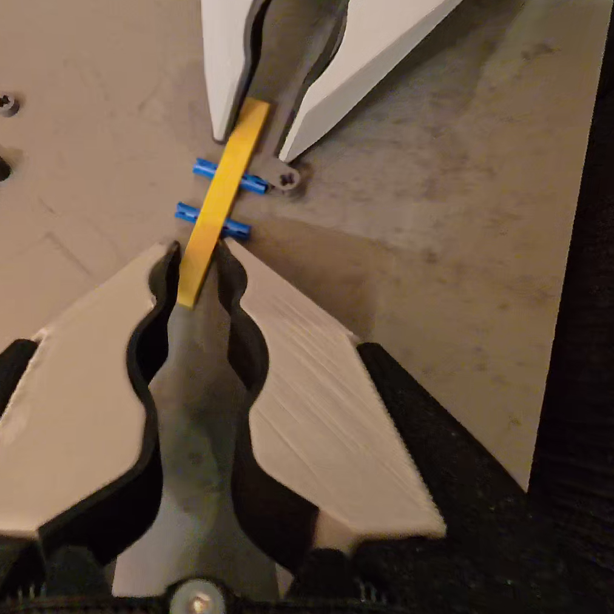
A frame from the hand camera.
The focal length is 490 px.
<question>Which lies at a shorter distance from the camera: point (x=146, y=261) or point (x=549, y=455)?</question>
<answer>Point (x=146, y=261)</answer>
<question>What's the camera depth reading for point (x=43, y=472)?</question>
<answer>64 millimetres</answer>
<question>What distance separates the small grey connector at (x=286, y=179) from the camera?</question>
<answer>158 millimetres</answer>
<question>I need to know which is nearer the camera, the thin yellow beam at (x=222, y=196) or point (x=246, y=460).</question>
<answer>Point (x=246, y=460)</answer>
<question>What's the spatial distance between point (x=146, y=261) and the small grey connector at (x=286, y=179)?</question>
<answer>60 millimetres</answer>
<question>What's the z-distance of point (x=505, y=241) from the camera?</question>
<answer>167 millimetres</answer>
